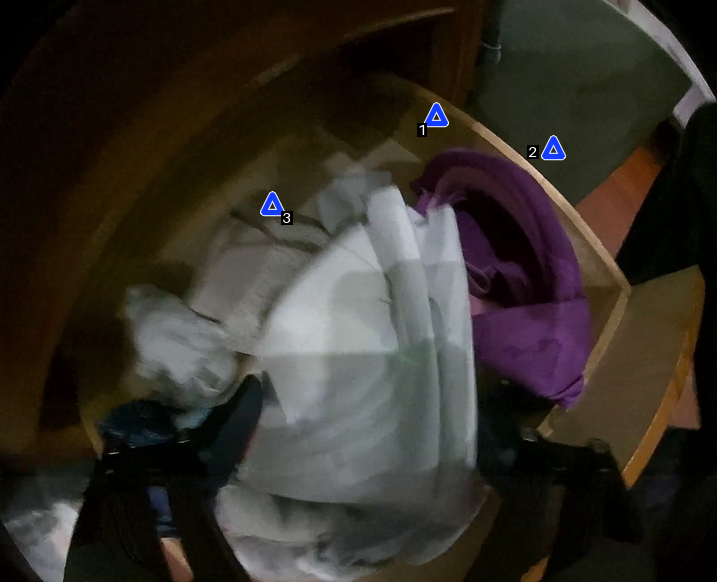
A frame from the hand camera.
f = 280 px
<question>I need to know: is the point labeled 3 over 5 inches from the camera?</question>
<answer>Yes</answer>
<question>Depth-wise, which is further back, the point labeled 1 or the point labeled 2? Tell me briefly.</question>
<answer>The point labeled 2 is farther.</answer>
